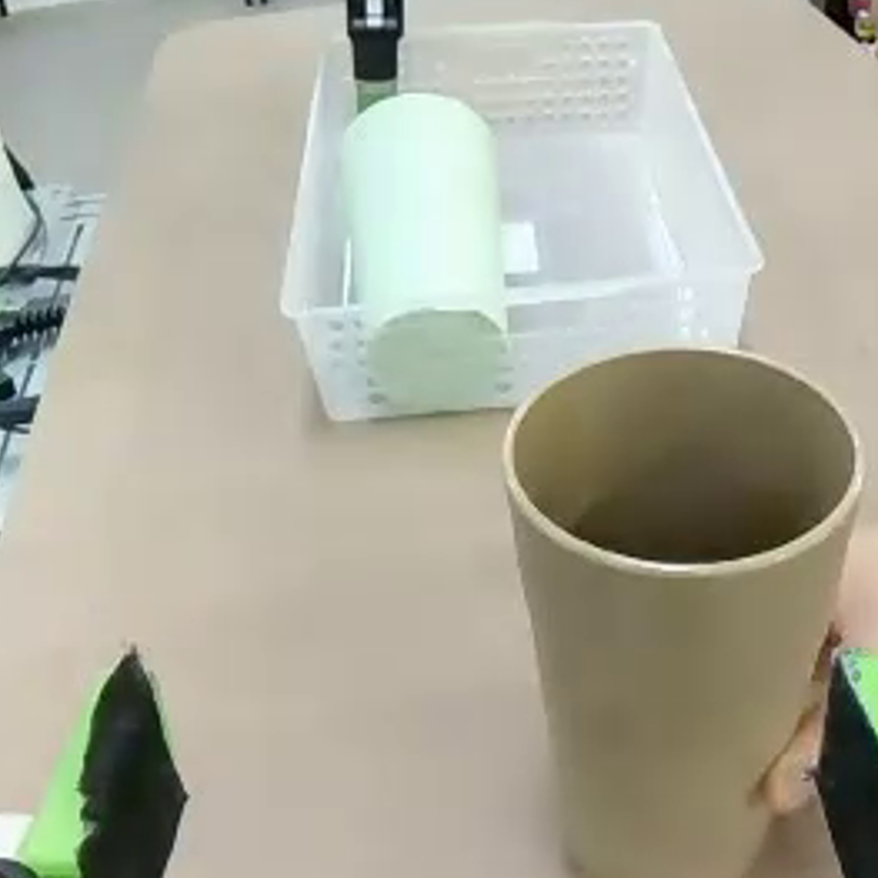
### Find the true width of the brown cup. Give it in m. Number only.
0.074

